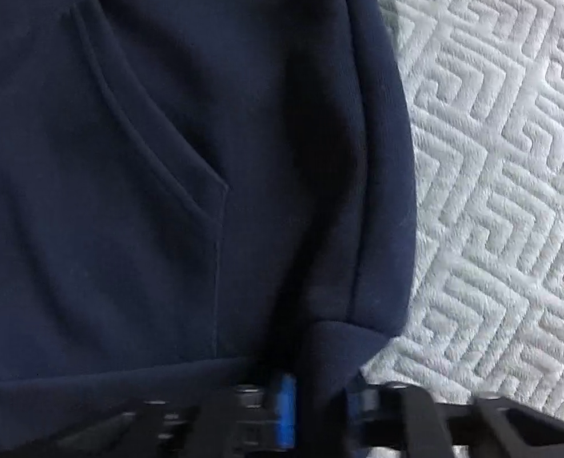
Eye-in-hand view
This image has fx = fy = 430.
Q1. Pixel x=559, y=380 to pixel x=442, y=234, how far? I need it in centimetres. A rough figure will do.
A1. 8 centimetres

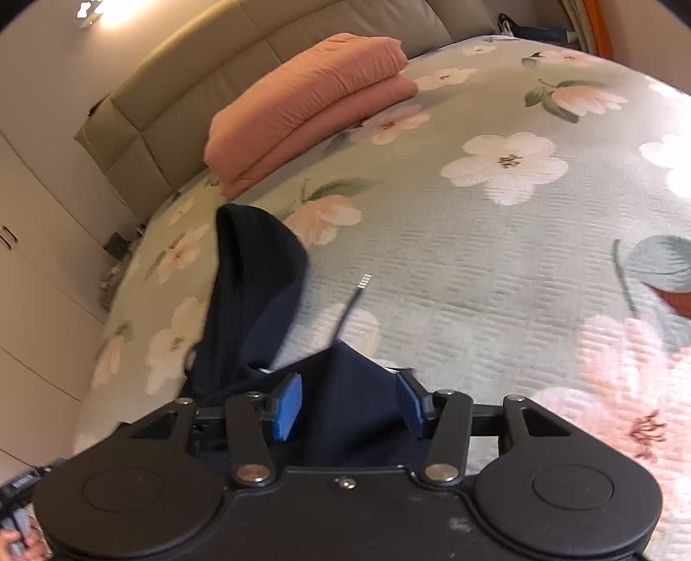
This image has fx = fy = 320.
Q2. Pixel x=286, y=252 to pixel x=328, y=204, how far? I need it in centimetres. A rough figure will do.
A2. 16 centimetres

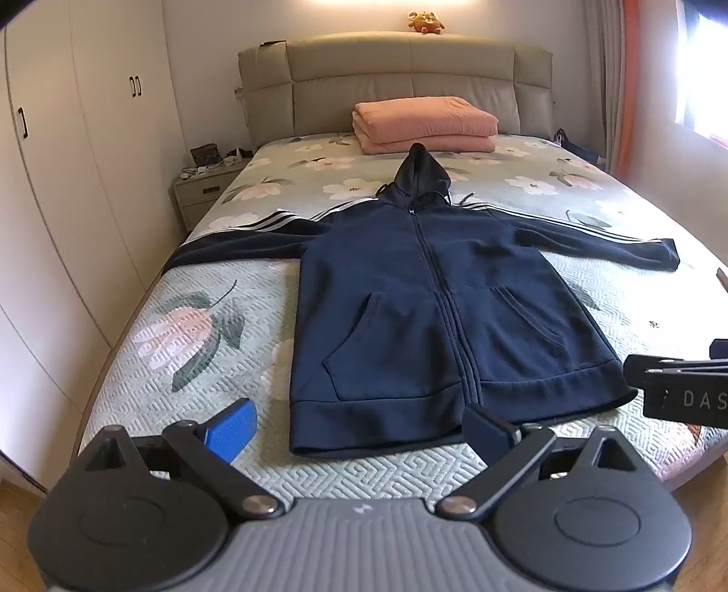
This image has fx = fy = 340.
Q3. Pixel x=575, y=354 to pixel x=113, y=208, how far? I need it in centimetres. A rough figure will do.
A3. 175 centimetres

